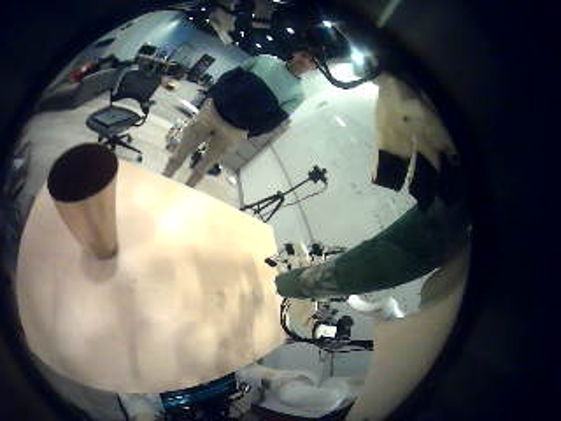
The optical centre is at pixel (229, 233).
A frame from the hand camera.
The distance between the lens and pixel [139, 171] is 404 mm.
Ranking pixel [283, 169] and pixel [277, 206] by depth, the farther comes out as pixel [283, 169].
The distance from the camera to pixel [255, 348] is 434 mm.
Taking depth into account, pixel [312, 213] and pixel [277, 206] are 344 mm apart.
